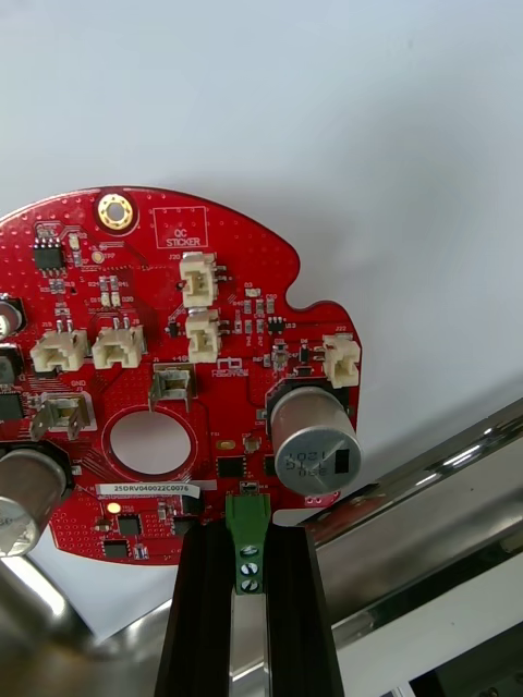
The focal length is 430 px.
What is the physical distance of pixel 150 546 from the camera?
112 millimetres

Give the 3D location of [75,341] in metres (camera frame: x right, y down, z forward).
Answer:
(-0.036, 0.001, 0.088)

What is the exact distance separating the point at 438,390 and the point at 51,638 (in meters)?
0.145

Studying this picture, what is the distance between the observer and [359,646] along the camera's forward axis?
17.6cm

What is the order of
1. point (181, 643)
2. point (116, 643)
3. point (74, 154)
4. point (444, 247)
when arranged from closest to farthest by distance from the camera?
point (181, 643) → point (74, 154) → point (444, 247) → point (116, 643)

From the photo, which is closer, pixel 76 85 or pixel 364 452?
pixel 76 85

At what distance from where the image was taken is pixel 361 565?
128 mm

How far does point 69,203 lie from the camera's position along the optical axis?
79 millimetres

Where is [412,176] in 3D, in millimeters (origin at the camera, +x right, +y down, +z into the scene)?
(42, -42, 111)

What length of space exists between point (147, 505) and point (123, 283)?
0.188 ft

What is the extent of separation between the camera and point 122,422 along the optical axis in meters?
0.099

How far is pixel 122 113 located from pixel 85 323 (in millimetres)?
49

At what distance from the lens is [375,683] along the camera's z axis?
18.5cm

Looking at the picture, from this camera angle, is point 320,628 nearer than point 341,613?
Yes

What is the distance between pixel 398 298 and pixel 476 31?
0.219ft

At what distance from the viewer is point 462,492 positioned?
0.427 ft

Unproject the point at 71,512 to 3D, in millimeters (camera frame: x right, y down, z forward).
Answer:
(-45, 44, 107)

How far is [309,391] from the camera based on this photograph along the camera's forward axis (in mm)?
95

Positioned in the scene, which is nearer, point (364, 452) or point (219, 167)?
point (219, 167)

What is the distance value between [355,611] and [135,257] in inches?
4.46

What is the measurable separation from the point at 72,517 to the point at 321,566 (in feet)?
0.250

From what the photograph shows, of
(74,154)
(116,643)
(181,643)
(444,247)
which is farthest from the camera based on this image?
(116,643)

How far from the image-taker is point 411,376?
131 millimetres
